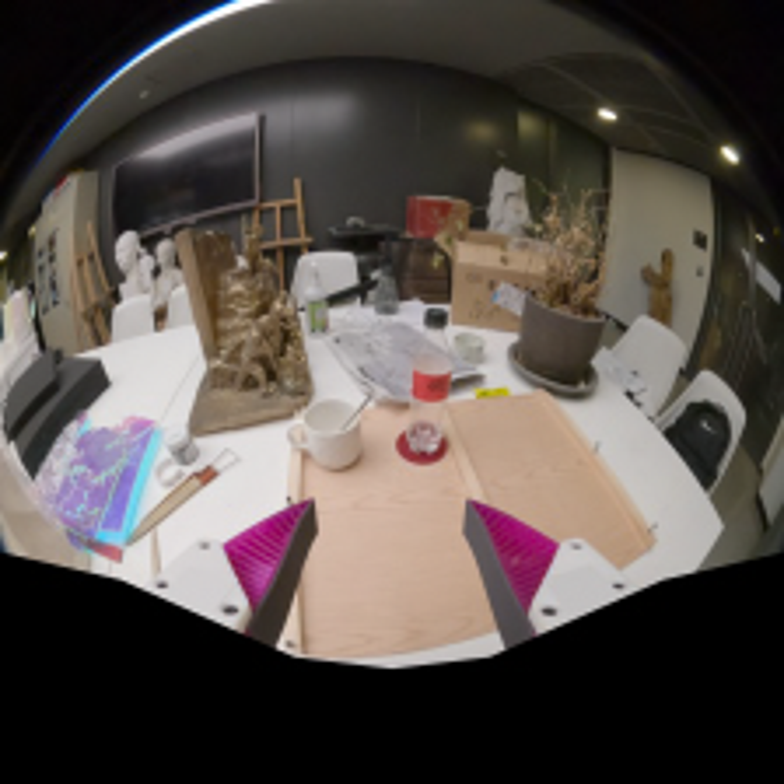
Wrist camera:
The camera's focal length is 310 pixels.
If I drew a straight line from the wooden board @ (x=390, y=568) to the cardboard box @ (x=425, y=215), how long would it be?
Roughly 211cm.

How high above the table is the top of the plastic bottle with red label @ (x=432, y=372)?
Roughly 24cm.

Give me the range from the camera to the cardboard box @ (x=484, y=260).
Roughly 87cm.

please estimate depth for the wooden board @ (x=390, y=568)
Roughly 34cm.

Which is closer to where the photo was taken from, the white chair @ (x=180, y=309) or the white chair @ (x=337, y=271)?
The white chair @ (x=180, y=309).

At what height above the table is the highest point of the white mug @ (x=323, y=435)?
Roughly 9cm.

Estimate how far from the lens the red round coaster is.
Roughly 52cm.

